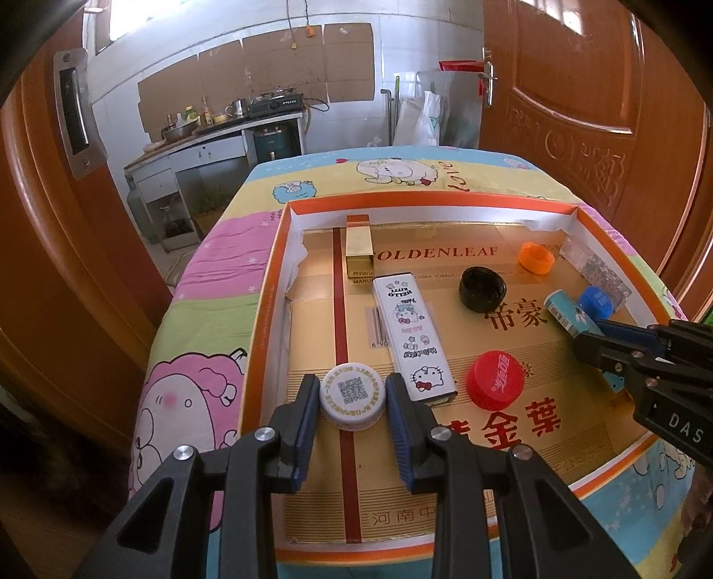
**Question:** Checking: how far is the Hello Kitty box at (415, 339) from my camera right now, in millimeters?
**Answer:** 132

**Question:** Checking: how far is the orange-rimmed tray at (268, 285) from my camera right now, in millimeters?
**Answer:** 143

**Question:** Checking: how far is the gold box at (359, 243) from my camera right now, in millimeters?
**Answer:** 179

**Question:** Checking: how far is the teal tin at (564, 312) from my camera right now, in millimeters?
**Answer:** 137

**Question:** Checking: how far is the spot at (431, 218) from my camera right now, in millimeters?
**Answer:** 223

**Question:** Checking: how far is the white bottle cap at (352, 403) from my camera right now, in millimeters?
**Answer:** 109

